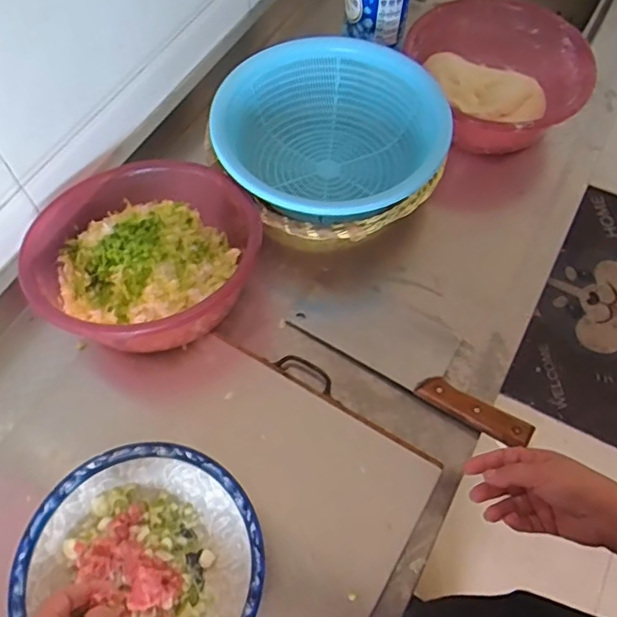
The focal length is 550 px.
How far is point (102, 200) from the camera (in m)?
0.584
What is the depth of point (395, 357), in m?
0.613
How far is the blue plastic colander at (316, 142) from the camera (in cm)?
71.1
